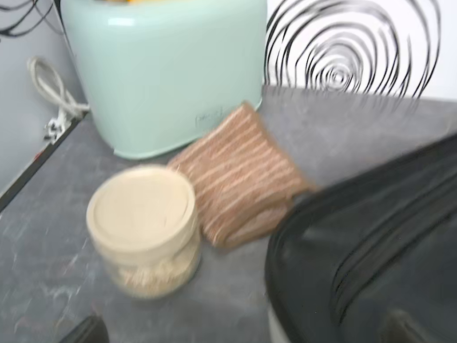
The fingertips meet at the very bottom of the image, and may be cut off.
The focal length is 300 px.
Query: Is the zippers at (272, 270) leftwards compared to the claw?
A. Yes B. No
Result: B
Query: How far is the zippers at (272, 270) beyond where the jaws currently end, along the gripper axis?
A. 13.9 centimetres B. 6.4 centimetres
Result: B
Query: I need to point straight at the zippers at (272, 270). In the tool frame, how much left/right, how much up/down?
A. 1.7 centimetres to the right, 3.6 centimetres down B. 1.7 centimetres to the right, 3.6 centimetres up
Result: A
